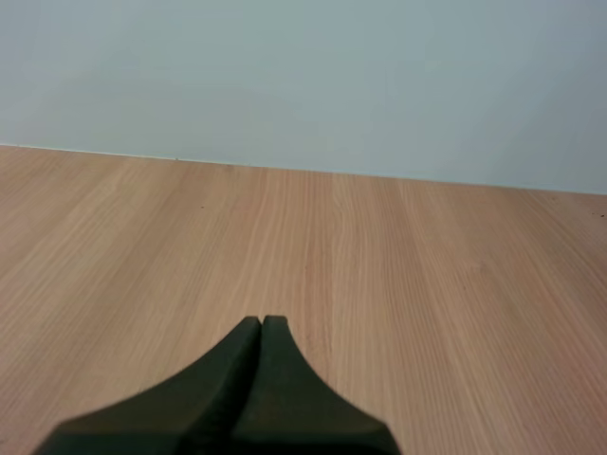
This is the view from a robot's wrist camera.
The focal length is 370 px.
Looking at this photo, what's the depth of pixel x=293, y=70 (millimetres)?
Its depth is about 401 mm.
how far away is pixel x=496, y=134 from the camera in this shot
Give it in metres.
The depth is 0.432 m.
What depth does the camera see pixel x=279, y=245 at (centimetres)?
Roughly 34.8 cm from the viewpoint.
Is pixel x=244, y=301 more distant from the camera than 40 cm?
no
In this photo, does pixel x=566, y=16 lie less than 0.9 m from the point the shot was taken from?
yes
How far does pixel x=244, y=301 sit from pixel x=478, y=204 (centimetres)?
approx 30.3 cm
